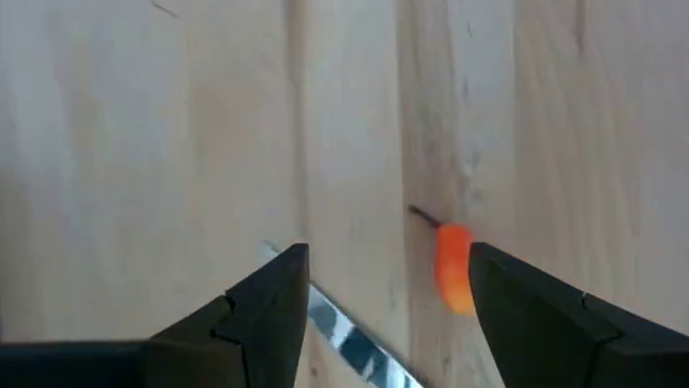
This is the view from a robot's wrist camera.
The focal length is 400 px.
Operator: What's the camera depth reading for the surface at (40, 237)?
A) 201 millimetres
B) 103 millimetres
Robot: A)
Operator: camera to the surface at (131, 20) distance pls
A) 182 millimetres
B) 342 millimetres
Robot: A)
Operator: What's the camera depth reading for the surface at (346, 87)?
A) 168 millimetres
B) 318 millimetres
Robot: A)
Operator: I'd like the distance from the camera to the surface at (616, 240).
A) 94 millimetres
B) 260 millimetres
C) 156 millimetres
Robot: C)
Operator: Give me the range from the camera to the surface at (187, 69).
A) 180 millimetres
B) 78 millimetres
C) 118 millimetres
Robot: A)
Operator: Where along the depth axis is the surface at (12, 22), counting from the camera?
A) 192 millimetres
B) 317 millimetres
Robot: A)
